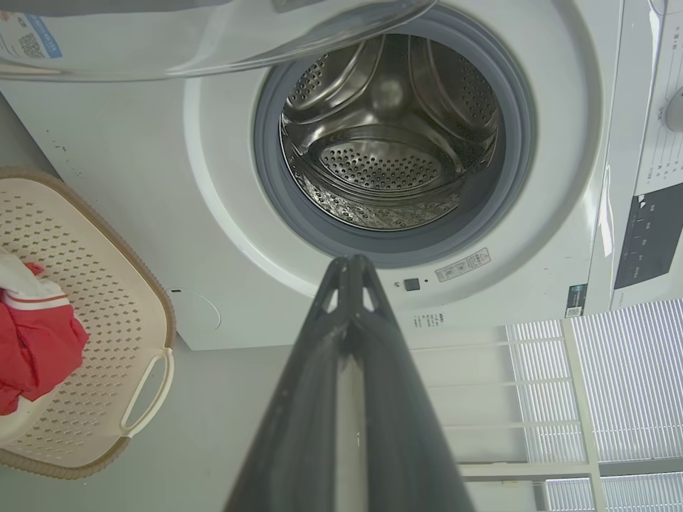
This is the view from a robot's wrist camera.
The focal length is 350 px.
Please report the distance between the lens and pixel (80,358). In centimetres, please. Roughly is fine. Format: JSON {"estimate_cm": 46}
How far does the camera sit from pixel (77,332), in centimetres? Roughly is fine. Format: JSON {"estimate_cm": 47}
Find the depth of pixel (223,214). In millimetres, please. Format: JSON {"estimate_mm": 504}
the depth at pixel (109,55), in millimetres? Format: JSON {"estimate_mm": 394}
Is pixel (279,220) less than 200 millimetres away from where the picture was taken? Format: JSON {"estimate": false}
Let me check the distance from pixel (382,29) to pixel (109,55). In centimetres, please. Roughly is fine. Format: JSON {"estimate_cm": 31}
